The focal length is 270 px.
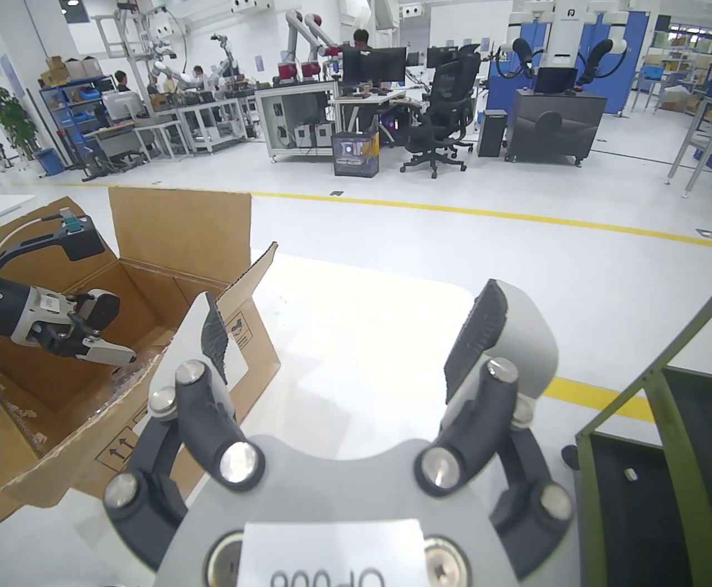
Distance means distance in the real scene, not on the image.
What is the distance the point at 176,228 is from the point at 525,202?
264.0 cm

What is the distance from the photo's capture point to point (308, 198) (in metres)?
2.598

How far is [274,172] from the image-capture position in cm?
334.4

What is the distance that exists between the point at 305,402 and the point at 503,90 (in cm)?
458.0

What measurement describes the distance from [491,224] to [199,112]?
4.892 metres

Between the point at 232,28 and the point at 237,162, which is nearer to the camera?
the point at 237,162

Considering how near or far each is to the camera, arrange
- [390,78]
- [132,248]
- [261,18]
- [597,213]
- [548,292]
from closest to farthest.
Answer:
[132,248] → [548,292] → [597,213] → [390,78] → [261,18]

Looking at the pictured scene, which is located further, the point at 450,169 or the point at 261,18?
the point at 261,18

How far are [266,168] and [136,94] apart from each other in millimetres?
3256

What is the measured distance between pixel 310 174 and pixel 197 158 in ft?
8.432

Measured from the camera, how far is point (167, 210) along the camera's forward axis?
0.383m

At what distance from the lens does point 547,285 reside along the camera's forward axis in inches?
55.61

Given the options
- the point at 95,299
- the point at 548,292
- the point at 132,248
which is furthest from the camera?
the point at 548,292

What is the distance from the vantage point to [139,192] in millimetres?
391

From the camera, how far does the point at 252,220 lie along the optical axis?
2.320m

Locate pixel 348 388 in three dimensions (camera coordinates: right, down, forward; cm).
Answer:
(-0.1, 15.1, 39.9)

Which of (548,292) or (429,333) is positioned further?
(548,292)

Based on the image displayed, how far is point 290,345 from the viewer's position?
0.471 meters

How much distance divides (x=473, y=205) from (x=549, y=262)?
87.0cm

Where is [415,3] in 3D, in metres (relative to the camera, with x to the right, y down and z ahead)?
(1.420, -5.990, 5.055)

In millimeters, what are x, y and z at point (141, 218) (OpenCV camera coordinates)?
(-328, -110, 407)

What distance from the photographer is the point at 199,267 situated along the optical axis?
39.6cm

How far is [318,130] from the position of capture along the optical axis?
10.723ft
